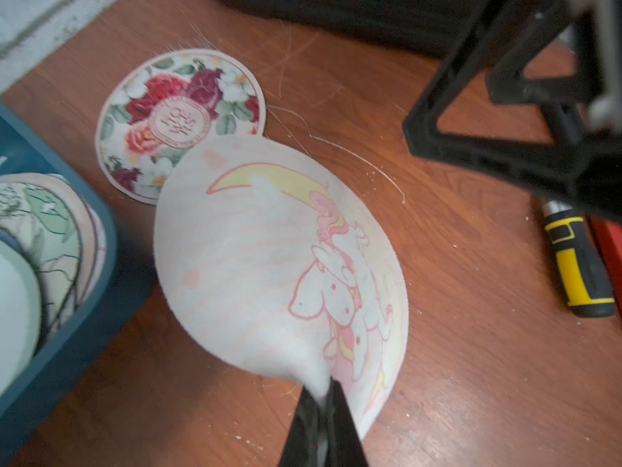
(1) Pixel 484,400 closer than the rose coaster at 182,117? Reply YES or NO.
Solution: YES
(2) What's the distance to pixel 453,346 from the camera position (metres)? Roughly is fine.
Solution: About 0.21 metres from the camera.
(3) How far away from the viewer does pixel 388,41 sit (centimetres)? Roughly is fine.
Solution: It's 29 centimetres away.
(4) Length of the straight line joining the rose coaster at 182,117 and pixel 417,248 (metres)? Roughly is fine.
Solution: Best guess: 0.27 metres.
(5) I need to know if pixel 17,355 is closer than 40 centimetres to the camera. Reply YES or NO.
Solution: YES
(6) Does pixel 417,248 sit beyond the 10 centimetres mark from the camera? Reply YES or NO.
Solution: YES
